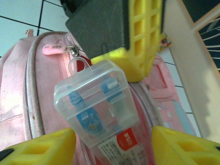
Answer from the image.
<question>Must the jaws be moved left so they line up with the backpack at (x=17, y=86)? (Y/N)</question>
<answer>Y</answer>
<question>How far back from the lens is the backpack at (x=17, y=86)?</question>
<answer>140mm</answer>
<question>How far above or below the gripper's pointing line is the backpack at (x=17, y=86) in the wrist camera image?</question>
<answer>8mm up</answer>
